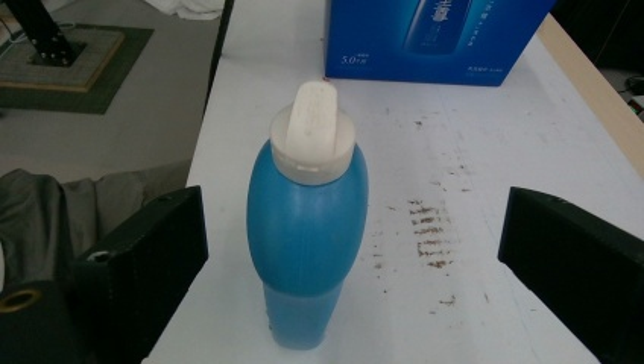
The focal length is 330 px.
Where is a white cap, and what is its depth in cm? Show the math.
Pixel: (312, 128)
Opposite edges: (312, 82), (312, 184)
Apparent size = 184 - 82 = 102 px
Physical size ≈ 3.8 cm
Depth = focal length * physical size / apparent size = 330 * 3.8 / 102 = 12.3 cm
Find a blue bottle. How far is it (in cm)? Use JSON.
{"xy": [309, 185], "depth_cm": 12.6}
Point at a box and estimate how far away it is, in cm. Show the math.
Pixel: (416, 41)
Opposite edges: (327, 43), (526, 43)
Apparent size = 526 - 327 = 199 px
Physical size ≈ 24.2 cm
Depth = focal length * physical size / apparent size = 330 * 24.2 / 199 = 40.1 cm
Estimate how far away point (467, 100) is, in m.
0.43
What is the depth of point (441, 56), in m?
0.41
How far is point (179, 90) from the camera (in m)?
1.37
